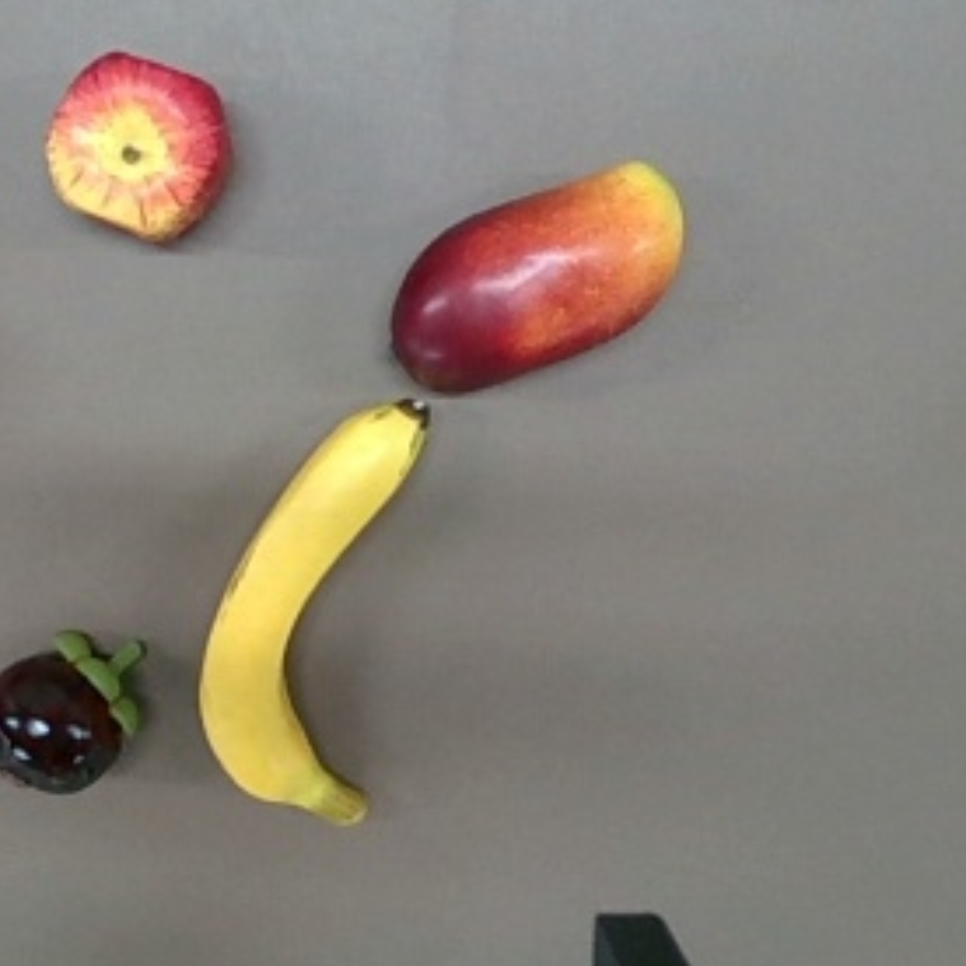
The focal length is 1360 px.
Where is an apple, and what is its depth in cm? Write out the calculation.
Position in the image: (141, 134)
Endpoints: (56, 109), (224, 181)
Size in pixels = √((224 - 56)² + (181 - 109)²) = 183 px
True size ≈ 6.6 cm
Distance from the camera = focal length × true size / size in pixels = 1360 × 6.6 / 183 = 49.0 cm
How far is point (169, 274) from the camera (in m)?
0.563
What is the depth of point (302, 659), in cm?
59.5
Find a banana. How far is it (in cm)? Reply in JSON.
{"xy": [250, 719], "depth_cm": 56.2}
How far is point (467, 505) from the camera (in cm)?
57.6
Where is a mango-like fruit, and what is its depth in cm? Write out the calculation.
Position in the image: (561, 267)
Endpoints: (394, 331), (681, 227)
Size in pixels = √((681 - 394)² + (331 - 227)²) = 305 px
True size ≈ 11.3 cm
Distance from the camera = focal length × true size / size in pixels = 1360 × 11.3 / 305 = 50.4 cm
